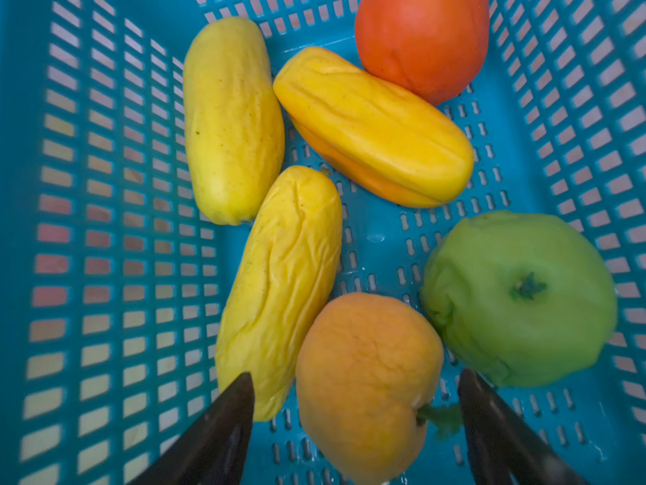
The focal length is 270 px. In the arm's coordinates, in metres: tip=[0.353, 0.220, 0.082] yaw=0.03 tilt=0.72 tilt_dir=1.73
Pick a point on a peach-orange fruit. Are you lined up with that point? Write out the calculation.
Peach-orange fruit: at (367, 378)
Going straight down, the gripper lands at: (354, 390)
Gap right in the image ≈ 0.005 m
Gap up in the image ≈ 0.005 m
Image right, in the arm's axes = (cos(yaw), sin(yaw)) = (cos(0.03), sin(0.03)) = (1.000, 0.030)
Image up, in the arm's axes = (-sin(yaw), cos(yaw)) = (-0.030, 1.000)
Move = gap right × image right + gap up × image up = 0.005 × (1.000, 0.030) + 0.005 × (-0.030, 1.000) = (0.005, 0.005) m
Target = tip + move = (0.353, 0.220) + (0.005, 0.005) = (0.358, 0.225) m
Distance to move = √(0.005² + 0.005²) = 0.007 m
Lined up (within 0.02 m)? 0.007 < 0.02, so yes
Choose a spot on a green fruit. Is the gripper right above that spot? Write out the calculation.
Green fruit: at (519, 294)
Going straight down, the gripper lands at: (354, 390)
Gap right in the image ≈ 0.056 m
Gap up in the image ≈ 0.030 m
Image right, in the arm's axes = (cos(yaw), sin(yaw)) = (cos(0.03), sin(0.03)) = (1.000, 0.030)
Image up, in the arm's axes = (-sin(yaw), cos(yaw)) = (-0.030, 1.000)
Move = gap right × image right + gap up × image up = 0.056 × (1.000, 0.030) + 0.030 × (-0.030, 1.000) = (0.055, 0.032) m
Target = tip + move = (0.353, 0.220) + (0.055, 0.032) = (0.408, 0.252) m
Distance to move = √(0.055² + 0.032²) = 0.064 m
Lined up (within 0.02 m)? 0.064 ≥ 0.02, so no
